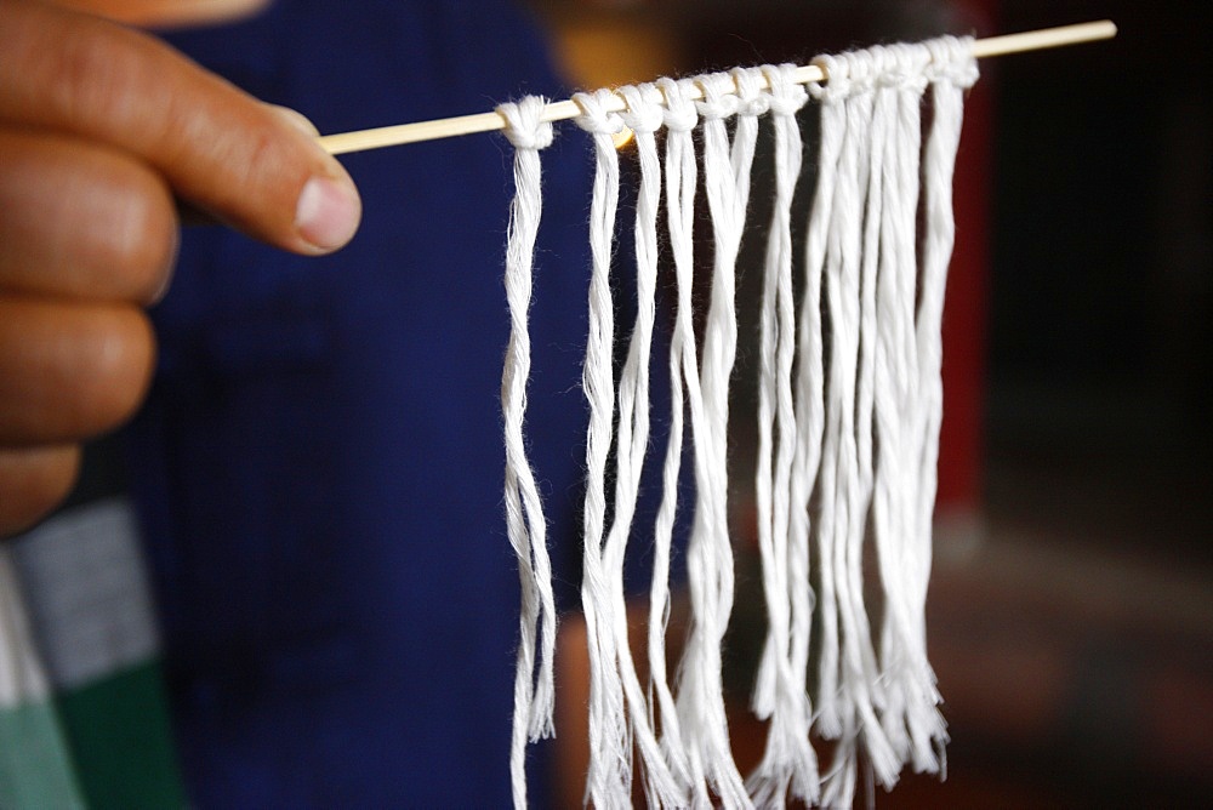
Order the wooden dowel and the point at (905, 183) by distance to the camera: which is closest?
[A] the wooden dowel [B] the point at (905, 183)
A
Can you see whether the point at (278, 655) or the white cotton string @ (926, 328) is farther from the camera?
[A] the white cotton string @ (926, 328) [B] the point at (278, 655)
B
What's the z-distance of the row of knots @ (752, 91) from the camera?
[A] 427 millimetres [B] 201 millimetres [C] 293 millimetres [D] 138 millimetres
D
How far does the camera sit from the point at (123, 159)?
[A] 162 millimetres [B] 108 millimetres [C] 369 millimetres [D] 245 millimetres
B
In this picture, how far from the camera is the point at (380, 557)?
[A] 105 millimetres [B] 148 millimetres [C] 209 millimetres
C
